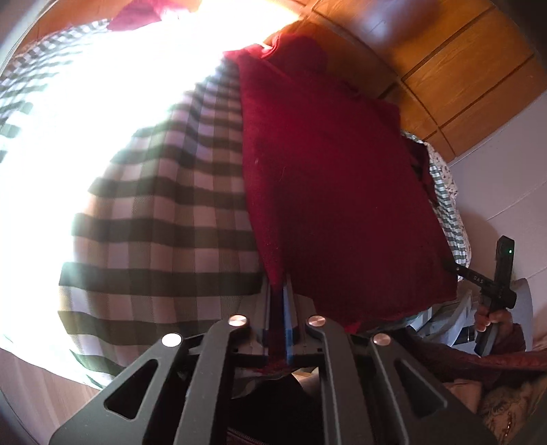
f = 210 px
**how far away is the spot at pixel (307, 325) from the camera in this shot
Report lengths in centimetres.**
7.4 centimeters

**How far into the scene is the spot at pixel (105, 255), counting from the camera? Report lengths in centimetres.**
8.3 centimeters

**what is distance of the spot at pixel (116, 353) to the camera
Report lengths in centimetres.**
6.8 centimeters

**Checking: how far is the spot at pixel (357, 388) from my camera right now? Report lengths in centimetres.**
4.1 centimeters

